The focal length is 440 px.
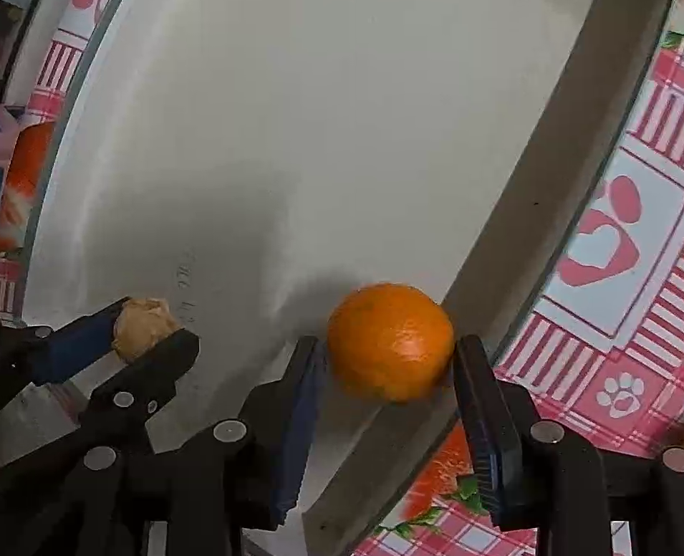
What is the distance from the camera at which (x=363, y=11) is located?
0.487 ft

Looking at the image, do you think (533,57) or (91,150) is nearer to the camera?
(533,57)

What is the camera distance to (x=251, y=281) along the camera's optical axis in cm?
17.9

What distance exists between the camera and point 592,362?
142mm

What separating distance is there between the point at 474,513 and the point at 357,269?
117 mm

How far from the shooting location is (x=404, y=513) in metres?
0.178

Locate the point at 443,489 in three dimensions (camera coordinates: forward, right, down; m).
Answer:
(0.170, 0.041, 0.091)

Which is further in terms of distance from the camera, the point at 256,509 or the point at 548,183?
the point at 548,183

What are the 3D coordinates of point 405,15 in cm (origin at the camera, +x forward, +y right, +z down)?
(14.2, 2.2, -9.7)

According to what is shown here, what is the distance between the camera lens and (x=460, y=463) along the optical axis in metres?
0.166

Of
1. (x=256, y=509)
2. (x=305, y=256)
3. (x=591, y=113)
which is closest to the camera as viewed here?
(x=256, y=509)

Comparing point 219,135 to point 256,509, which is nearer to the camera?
point 256,509

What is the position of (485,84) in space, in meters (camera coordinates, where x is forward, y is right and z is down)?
(0.137, 0.049, -0.067)

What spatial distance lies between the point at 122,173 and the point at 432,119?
0.485 ft

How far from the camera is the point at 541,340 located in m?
0.147

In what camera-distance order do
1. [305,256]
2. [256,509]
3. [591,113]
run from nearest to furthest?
1. [256,509]
2. [591,113]
3. [305,256]

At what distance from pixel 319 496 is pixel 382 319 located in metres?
0.109

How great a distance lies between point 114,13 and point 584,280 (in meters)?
0.227

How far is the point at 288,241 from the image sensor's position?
0.564 ft

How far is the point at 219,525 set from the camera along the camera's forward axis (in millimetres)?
60

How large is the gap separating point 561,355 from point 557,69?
0.103 m

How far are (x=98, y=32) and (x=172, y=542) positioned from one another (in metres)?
0.202

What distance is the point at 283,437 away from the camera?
84 millimetres
